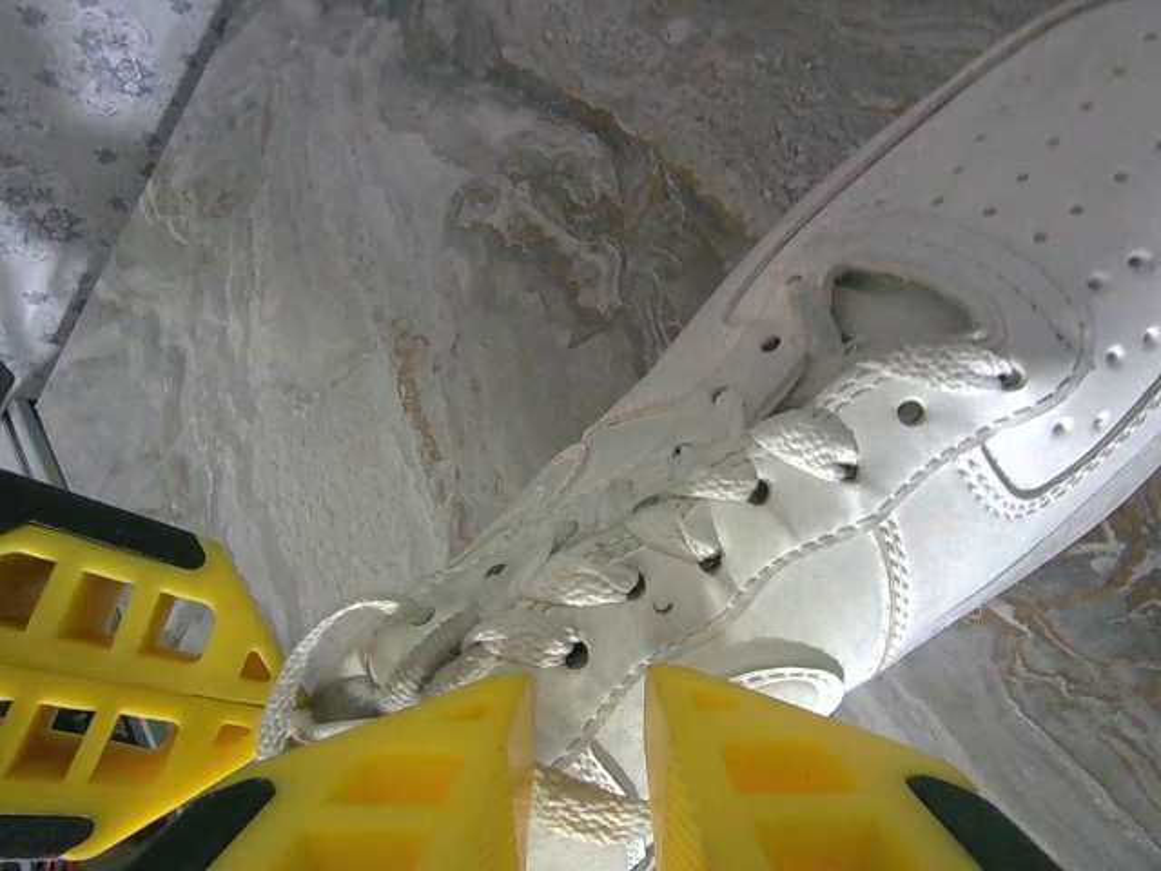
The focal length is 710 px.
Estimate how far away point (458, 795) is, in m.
0.062
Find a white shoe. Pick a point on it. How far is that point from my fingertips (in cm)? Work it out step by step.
Where the fingertips would meet: pixel (590, 704), depth: about 9.3 cm
White shoe: pixel (909, 400), depth: about 10.7 cm
Forward = object depth - fingertip depth = 10.7 - 9.3 = 1.4 cm
Right of the fingertips: about 4.9 cm
Down from the fingertips: about -4.1 cm
Distance = sqrt(forward^2 + right^2 + down^2) = sqrt(1.4^2 + 4.9^2 + (-4.1)^2) = 6.5 cm
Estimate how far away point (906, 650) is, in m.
0.128
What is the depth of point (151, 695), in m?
0.113
